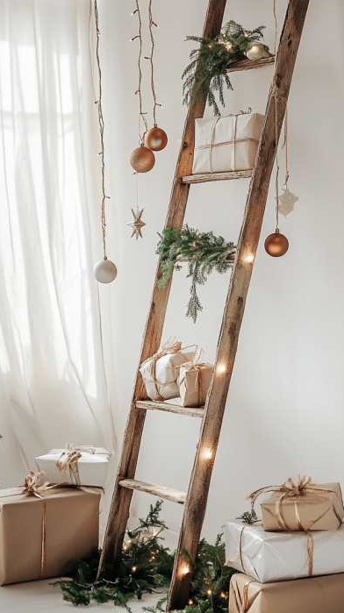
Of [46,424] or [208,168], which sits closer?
[208,168]

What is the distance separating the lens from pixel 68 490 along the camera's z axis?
3.17 meters

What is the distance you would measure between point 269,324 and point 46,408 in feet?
4.67

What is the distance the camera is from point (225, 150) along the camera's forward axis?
8.99ft

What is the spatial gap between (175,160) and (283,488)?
1.61 m

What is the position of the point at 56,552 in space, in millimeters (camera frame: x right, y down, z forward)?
(-441, 939, 3057)

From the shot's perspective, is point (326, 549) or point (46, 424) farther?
point (46, 424)

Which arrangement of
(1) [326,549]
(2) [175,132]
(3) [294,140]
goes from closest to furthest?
(1) [326,549] < (3) [294,140] < (2) [175,132]

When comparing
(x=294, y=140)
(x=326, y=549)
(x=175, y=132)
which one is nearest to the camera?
(x=326, y=549)

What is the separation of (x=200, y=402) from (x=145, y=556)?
707mm

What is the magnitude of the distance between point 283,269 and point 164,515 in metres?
1.34

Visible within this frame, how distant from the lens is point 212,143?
2.78 m

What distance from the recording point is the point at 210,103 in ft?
9.67

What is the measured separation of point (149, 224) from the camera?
3.74m

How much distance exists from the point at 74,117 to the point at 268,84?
1.36 metres

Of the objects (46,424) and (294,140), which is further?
(46,424)

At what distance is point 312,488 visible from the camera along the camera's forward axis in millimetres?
2488

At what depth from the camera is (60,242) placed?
3.98m

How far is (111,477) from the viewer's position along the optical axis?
4072 mm

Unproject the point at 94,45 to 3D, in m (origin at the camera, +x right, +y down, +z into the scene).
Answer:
(-0.40, -1.34, 4.07)

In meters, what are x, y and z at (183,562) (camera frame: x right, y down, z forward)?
(0.04, 0.82, 2.56)

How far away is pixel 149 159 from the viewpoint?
2909 millimetres

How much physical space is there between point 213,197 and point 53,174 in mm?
1040
